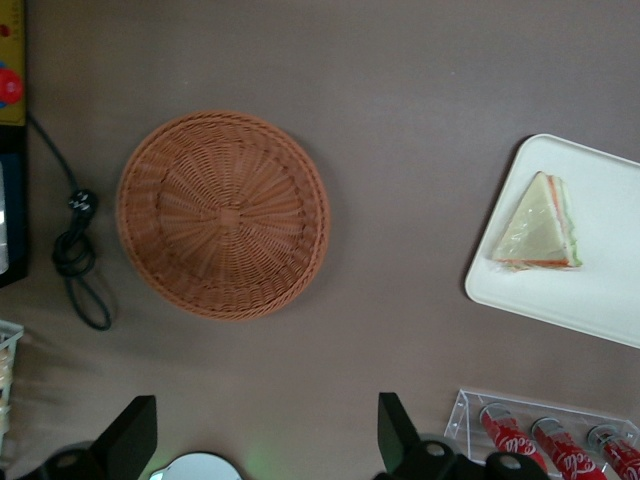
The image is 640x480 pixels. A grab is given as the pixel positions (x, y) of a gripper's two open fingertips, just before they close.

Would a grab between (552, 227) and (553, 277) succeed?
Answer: Yes

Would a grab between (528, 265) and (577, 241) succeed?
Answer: No

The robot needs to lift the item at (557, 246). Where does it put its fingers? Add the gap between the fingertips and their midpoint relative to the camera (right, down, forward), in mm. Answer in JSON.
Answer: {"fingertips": [[535, 242], [554, 276]], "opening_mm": 65, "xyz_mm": [334, 22, 579]}

